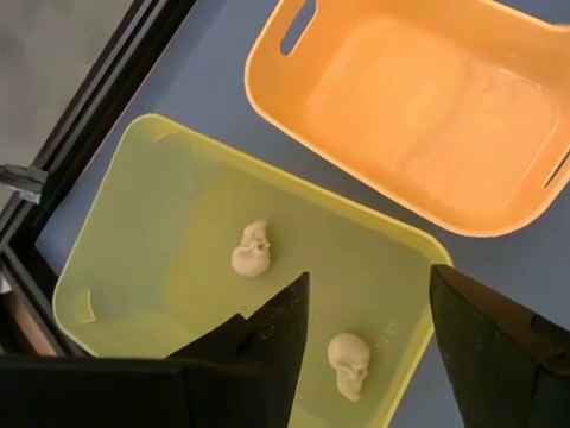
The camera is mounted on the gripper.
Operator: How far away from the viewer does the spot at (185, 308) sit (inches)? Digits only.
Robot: 10.4
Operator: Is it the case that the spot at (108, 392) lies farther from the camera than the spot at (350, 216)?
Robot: No
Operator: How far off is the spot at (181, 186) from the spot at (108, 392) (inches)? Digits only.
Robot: 9.2
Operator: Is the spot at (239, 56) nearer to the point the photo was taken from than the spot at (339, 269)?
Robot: No
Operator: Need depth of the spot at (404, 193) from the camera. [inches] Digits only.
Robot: 8.1
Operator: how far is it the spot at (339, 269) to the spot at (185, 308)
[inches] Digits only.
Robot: 4.4
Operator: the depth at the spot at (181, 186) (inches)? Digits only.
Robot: 10.4
